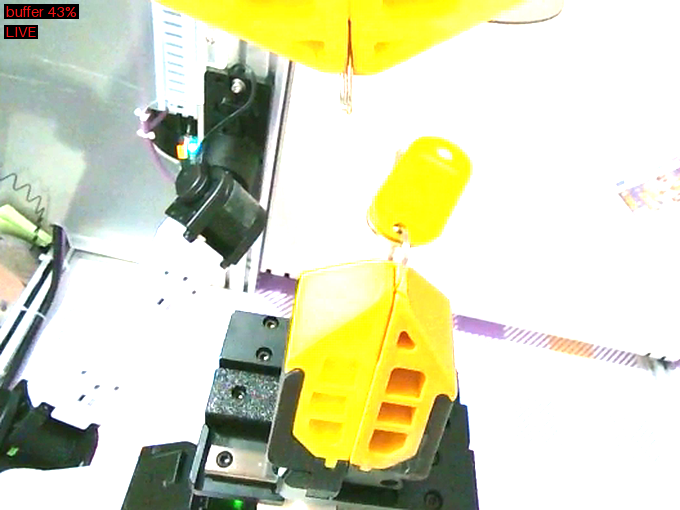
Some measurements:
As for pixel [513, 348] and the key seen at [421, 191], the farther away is pixel [513, 348].
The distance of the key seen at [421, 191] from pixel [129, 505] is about 0.25 metres.
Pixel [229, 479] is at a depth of 0.18 metres.
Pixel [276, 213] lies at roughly 0.67 metres from the camera.
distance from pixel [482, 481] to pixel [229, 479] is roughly 0.67 metres
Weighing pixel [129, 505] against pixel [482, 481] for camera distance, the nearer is pixel [129, 505].
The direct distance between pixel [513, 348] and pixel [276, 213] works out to 0.50 metres.
